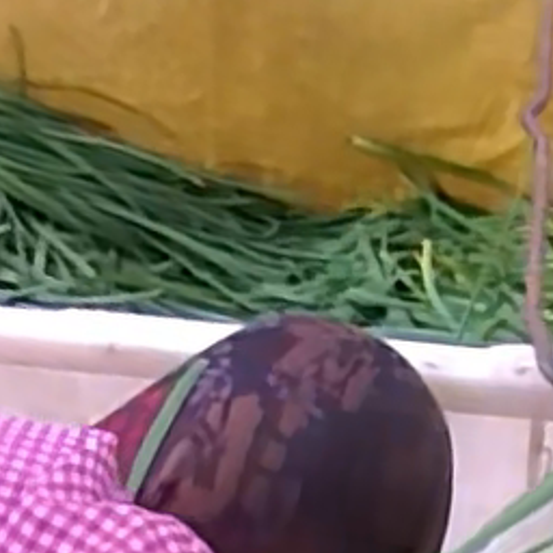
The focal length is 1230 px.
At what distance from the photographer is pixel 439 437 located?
48.7 centimetres

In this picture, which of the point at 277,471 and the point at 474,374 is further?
the point at 474,374

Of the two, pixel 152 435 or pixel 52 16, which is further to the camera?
pixel 52 16

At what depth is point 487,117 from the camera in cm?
96.5

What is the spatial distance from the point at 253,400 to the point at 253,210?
58.2 cm

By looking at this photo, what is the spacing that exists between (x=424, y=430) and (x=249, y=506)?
0.251 feet

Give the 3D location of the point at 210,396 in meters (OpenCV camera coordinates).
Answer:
(-0.025, 0.046, 0.474)

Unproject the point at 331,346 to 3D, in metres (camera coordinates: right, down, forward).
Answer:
(0.021, 0.027, 0.477)

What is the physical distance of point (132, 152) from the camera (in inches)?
40.51

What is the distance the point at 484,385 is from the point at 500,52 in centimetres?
45.2

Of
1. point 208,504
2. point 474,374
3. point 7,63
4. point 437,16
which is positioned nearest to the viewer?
point 208,504

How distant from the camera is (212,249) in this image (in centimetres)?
99.1

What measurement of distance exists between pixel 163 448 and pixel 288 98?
559 millimetres

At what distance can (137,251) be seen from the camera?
971 millimetres

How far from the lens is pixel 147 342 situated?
22.36 inches

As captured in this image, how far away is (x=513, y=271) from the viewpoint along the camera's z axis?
938mm

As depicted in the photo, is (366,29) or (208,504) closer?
(208,504)

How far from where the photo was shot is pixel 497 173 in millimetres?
979

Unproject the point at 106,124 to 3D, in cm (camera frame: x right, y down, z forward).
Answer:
(-14.2, -12.8, 104.0)

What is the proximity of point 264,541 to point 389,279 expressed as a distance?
482mm

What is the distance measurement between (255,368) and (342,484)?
0.180 ft

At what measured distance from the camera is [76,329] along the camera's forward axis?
1.894ft

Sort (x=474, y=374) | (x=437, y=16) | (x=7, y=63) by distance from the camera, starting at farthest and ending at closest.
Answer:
(x=7, y=63), (x=437, y=16), (x=474, y=374)
